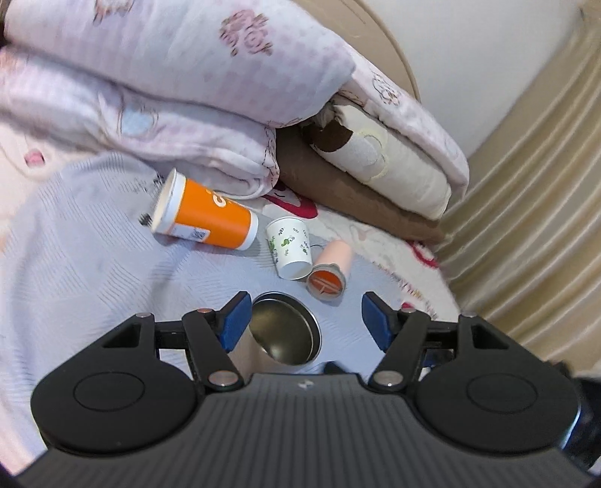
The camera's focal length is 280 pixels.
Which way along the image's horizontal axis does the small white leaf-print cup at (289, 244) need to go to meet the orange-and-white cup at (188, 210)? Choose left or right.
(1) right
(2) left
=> 2
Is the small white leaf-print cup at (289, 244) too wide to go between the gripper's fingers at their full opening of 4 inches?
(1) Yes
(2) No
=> 2
